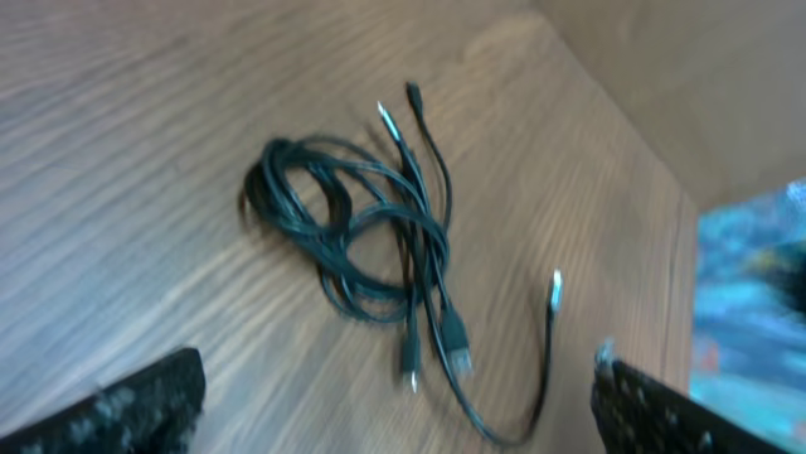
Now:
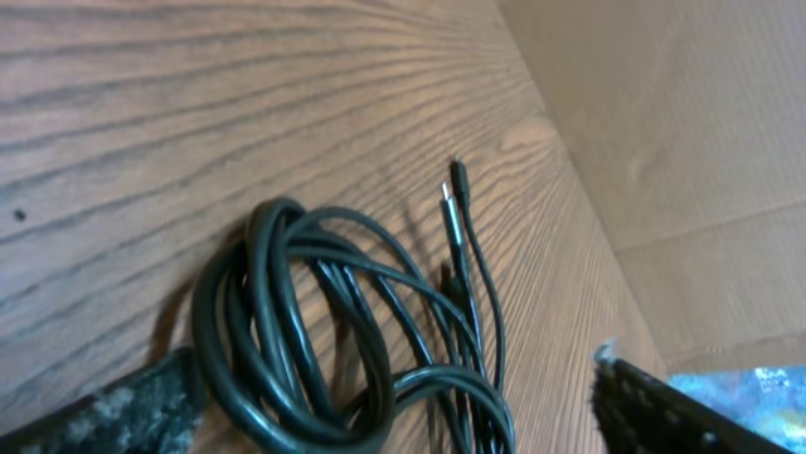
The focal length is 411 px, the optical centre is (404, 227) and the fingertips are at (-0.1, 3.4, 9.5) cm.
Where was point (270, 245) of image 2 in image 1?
[270, 161]
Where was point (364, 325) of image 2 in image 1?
[339, 193]
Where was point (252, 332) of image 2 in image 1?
[275, 196]
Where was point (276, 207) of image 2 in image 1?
[274, 145]
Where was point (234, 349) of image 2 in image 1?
[269, 203]
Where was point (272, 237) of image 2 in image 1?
[271, 157]
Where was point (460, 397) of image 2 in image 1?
[413, 226]
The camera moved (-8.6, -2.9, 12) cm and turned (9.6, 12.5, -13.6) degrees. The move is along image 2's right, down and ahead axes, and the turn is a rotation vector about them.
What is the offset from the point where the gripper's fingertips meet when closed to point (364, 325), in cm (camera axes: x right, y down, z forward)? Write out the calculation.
Same point in image 1: (339, 193)
Lens distortion: small
Corrected for the turn = (339, 193) rotated by (-9.6, -12.5, 13.6) degrees = (246, 235)
Shift in x = 246 - 364 = -118 px
Pixels from centre = 246 - 404 = -158 px
Depth = (focal length * move right - pixels from centre * move ahead) / shift = (411 * (-8.6) - (-158) * 12) / (-118) = (-3534.6 - (-1896)) / (-118) = -1638.6 / (-118) = 13.9 cm
Right of the camera = (x - centre x) * depth / focal length = (364 - 404) * 13.9 / 411 = -1.4 cm
Down from the camera = (y - centre y) * depth / focal length = (325 - 227) * 13.9 / 411 = 3.3 cm
Offset = (right, down, depth) - fingertips = (-1.4, 3.3, 13.9) - (-0.1, 3.4, 9.5) = (-1.3, -0.1, 4.4) cm
Would the fingertips close on that exact spot? no
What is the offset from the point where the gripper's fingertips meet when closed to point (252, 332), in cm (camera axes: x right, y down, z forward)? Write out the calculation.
Same point in image 1: (275, 196)
Lens distortion: small
Corrected for the turn = (275, 196) rotated by (-9.6, -12.5, 13.6) degrees = (173, 221)
Shift in y = 221 - 332 = -111 px
Pixels from centre = 221 - 227 = -6 px
Depth = (focal length * move down - pixels from centre * move ahead) / shift = (411 * (-2.9) - (-6) * 12) / (-111) = (-1191.9 - (-72)) / (-111) = -1119.9 / (-111) = 10.1 cm
Right of the camera = (x - centre x) * depth / focal length = (252 - 404) * 10.1 / 411 = -3.7 cm
Down from the camera = (y - centre y) * depth / focal length = (332 - 227) * 10.1 / 411 = 2.6 cm
Offset = (right, down, depth) - fingertips = (-3.7, 2.6, 10.1) - (-0.1, 3.4, 9.5) = (-3.6, -0.8, 0.6) cm
Would the fingertips close on that exact spot? maybe
